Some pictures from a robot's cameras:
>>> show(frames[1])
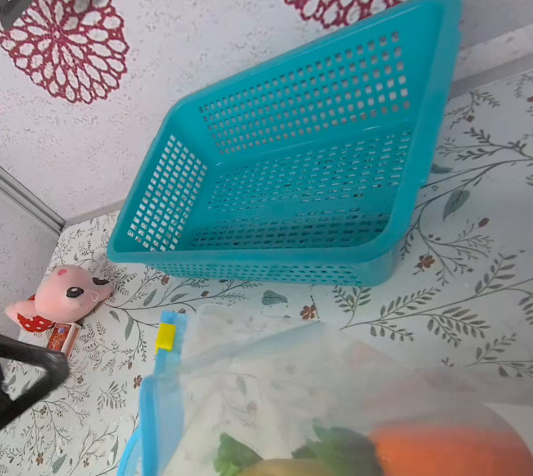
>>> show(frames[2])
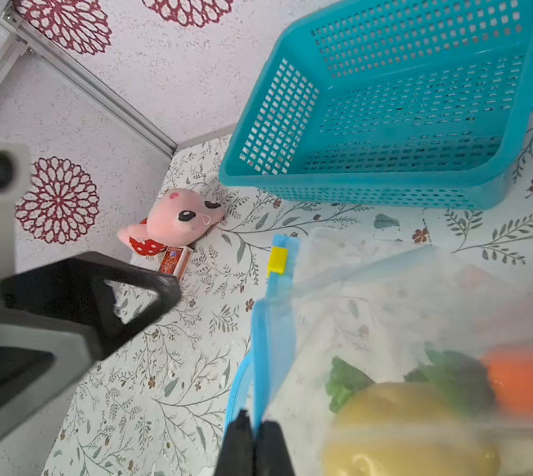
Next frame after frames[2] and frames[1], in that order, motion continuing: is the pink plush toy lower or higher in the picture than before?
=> lower
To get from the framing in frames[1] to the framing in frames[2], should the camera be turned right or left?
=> left
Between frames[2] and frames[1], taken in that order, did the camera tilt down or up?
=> up
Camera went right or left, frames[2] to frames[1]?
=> right
